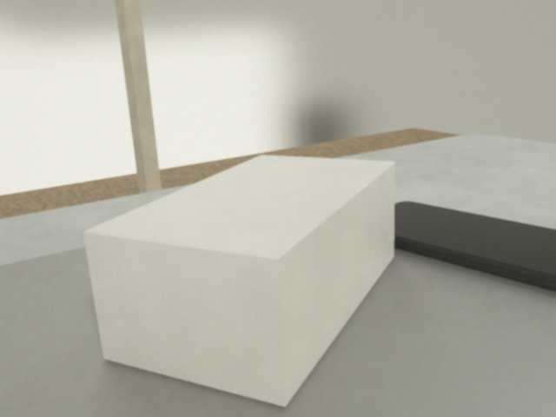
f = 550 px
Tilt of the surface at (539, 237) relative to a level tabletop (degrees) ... 0 degrees
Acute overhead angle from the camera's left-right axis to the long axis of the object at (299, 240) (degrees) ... 64 degrees
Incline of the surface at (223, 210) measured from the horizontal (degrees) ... 0 degrees
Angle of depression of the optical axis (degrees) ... 17 degrees
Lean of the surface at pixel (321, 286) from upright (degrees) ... 0 degrees
